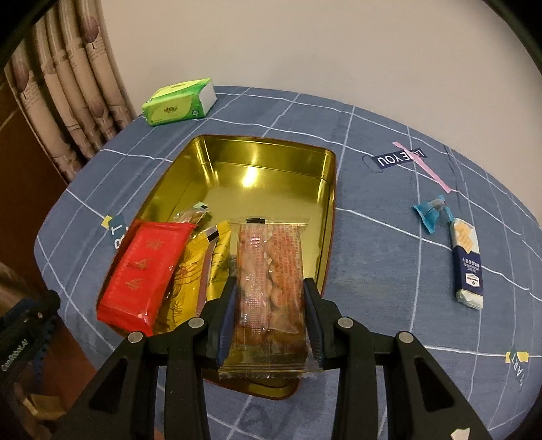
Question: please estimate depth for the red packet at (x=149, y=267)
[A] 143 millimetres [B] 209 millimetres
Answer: [A] 143 millimetres

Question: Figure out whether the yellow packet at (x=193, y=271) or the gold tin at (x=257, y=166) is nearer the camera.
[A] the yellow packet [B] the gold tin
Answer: [A] the yellow packet

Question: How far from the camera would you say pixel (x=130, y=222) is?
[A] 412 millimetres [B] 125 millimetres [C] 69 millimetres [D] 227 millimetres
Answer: [D] 227 millimetres

